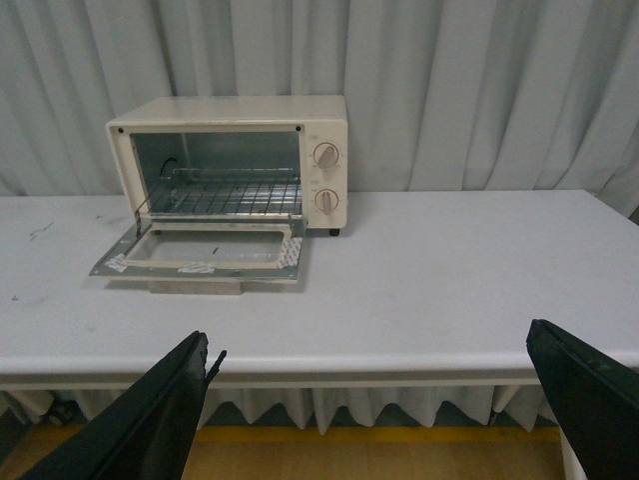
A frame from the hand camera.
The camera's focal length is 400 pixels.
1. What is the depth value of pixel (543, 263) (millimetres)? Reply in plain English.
The range from the camera to pixel (543, 263) is 609 mm.
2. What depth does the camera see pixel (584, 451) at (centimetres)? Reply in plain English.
The distance from the camera to pixel (584, 451) is 8.4 cm.
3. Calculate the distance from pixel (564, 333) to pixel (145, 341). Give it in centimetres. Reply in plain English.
Straight-line distance, pixel (564, 333) to pixel (145, 341): 46.1 cm.
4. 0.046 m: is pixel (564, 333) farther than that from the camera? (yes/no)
yes
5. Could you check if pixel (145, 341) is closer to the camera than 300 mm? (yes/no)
no
